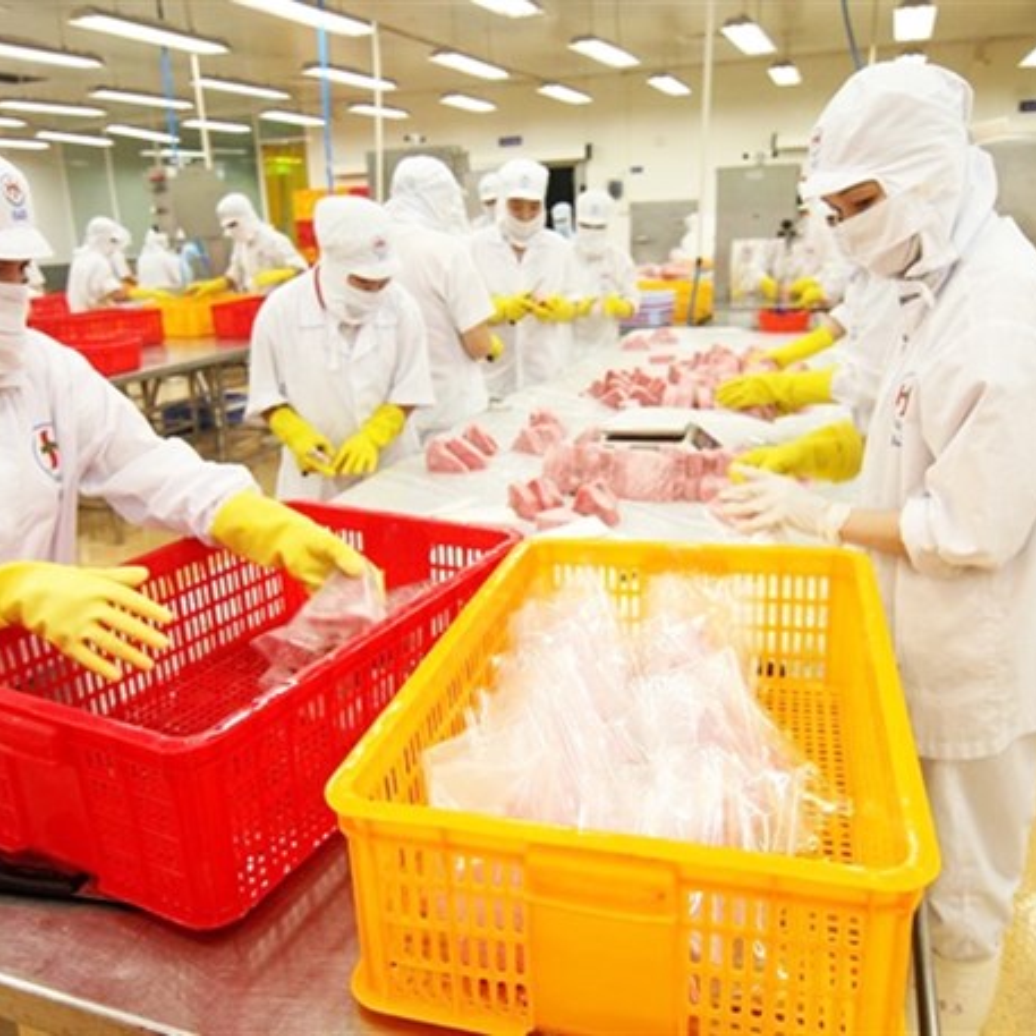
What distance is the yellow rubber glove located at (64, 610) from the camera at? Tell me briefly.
Close to 1.27 metres.
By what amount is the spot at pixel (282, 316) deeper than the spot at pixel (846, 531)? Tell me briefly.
Estimated 1.37 metres.
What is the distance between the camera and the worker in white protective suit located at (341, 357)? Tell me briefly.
About 2.92 metres from the camera.
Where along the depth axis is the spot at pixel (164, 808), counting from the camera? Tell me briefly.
Looks like 1.09 metres.
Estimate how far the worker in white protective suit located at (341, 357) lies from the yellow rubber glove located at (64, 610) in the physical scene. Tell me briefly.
Close to 1.73 metres.
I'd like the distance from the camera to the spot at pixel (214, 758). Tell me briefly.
It's about 1.07 metres away.
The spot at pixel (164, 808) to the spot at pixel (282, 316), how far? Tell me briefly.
approx 2.01 metres
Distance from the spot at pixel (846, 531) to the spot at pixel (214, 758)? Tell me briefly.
About 0.92 metres.
